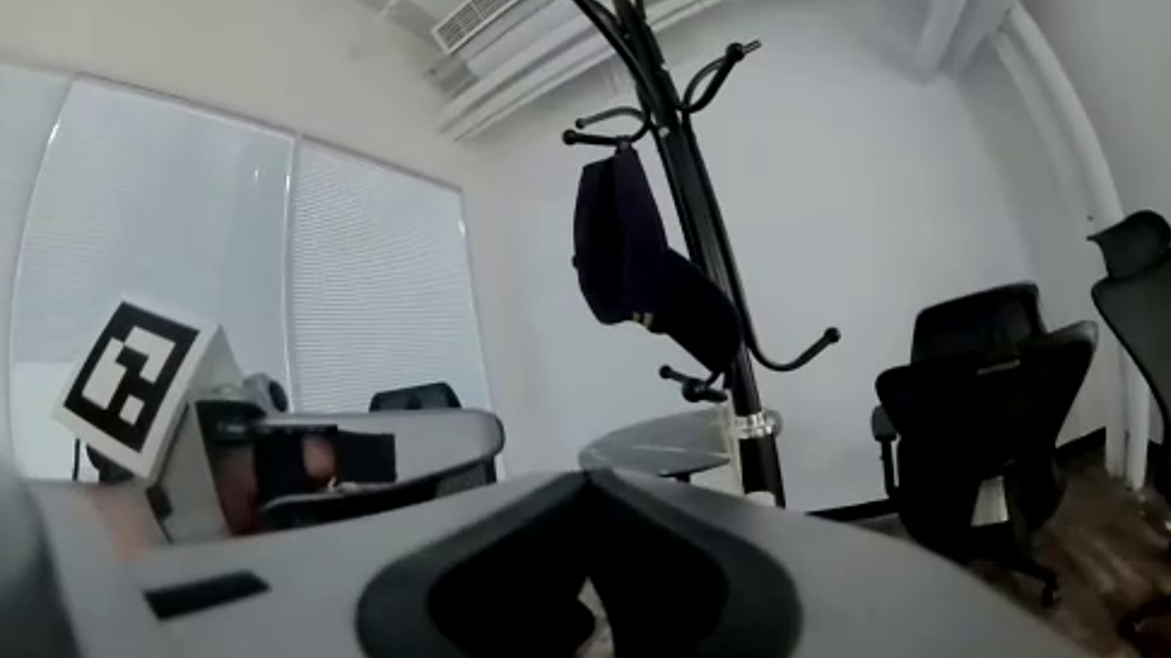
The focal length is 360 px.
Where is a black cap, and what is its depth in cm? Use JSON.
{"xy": [632, 256], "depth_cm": 37.1}
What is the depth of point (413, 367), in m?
1.79
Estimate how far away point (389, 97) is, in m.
2.04
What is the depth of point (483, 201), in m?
2.54
